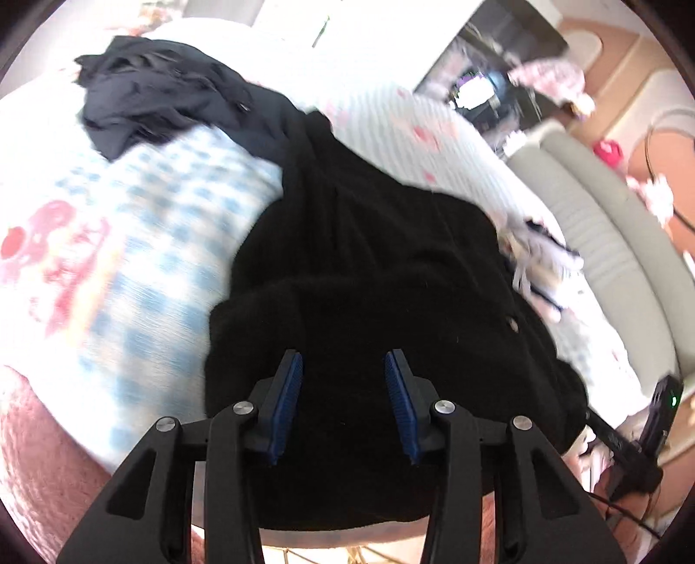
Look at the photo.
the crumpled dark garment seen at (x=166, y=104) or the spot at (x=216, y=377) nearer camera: The spot at (x=216, y=377)
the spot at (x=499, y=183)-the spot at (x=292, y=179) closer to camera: The spot at (x=292, y=179)
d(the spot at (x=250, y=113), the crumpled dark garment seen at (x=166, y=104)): 11 cm
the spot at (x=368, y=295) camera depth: 18 cm
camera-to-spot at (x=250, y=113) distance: 27 cm
